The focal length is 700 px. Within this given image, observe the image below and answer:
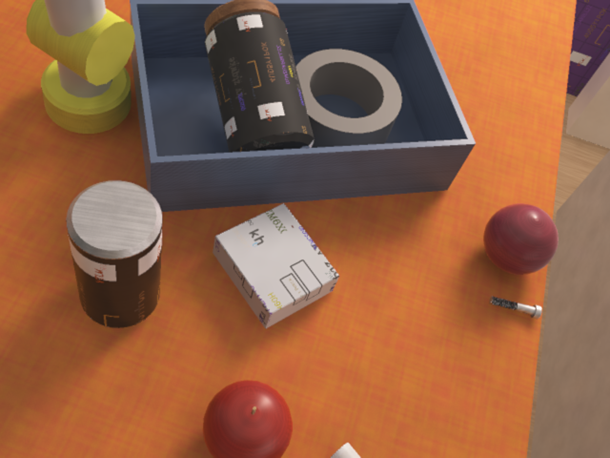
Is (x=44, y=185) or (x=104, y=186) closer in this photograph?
(x=104, y=186)

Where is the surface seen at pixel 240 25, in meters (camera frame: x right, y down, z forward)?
(-0.058, -0.184, 0.630)

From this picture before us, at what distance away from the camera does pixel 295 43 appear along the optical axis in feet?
2.51

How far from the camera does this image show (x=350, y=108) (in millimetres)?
752

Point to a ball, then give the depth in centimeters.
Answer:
[520,239], 62.7 centimeters

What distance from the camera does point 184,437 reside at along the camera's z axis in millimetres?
535

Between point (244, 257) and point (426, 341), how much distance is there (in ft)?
0.58

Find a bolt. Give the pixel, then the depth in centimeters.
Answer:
(517, 306), 64.7 centimeters

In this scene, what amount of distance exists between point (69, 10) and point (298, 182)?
24.5cm

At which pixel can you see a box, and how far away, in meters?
[274,264], 0.598 meters

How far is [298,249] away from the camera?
0.61m

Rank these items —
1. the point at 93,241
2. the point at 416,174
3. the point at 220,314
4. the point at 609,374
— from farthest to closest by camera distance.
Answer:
the point at 609,374, the point at 416,174, the point at 220,314, the point at 93,241

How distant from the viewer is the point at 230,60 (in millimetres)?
628

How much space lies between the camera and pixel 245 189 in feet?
2.10

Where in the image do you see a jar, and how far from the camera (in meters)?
(255, 78), 0.618 meters

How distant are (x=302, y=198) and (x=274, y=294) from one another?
0.12 metres

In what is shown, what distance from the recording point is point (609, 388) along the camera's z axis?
118.7 centimetres

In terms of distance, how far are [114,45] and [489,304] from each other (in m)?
0.41

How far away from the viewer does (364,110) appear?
0.75 m

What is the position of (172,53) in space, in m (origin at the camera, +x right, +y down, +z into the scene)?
(-0.141, -0.186, 0.739)

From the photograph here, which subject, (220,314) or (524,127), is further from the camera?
(524,127)
